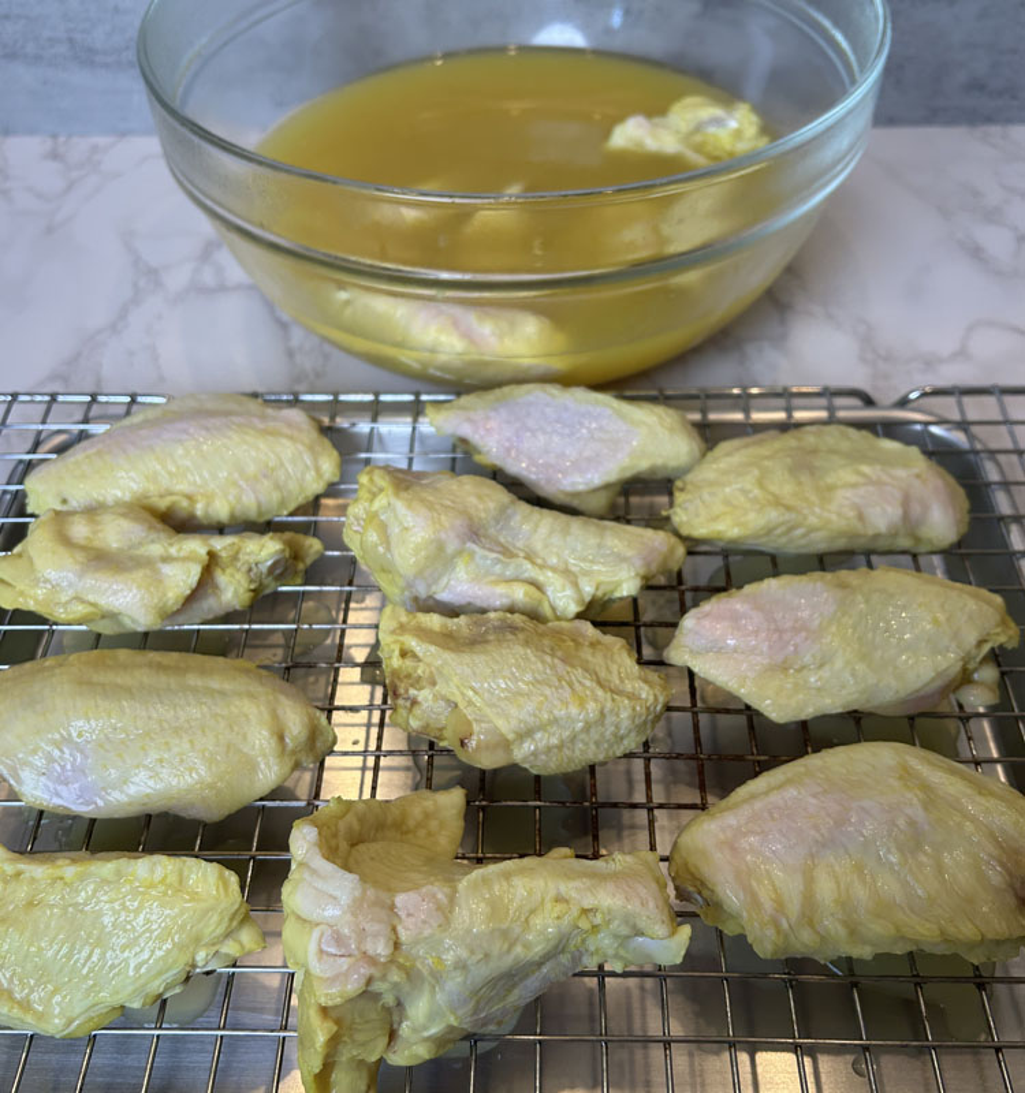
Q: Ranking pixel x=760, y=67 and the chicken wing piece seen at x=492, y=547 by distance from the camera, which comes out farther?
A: pixel x=760, y=67
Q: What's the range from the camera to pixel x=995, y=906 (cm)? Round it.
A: 36
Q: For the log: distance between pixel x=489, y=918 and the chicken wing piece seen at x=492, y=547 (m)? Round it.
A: 0.12
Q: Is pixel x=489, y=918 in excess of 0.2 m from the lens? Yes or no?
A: yes
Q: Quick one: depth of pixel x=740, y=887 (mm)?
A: 362
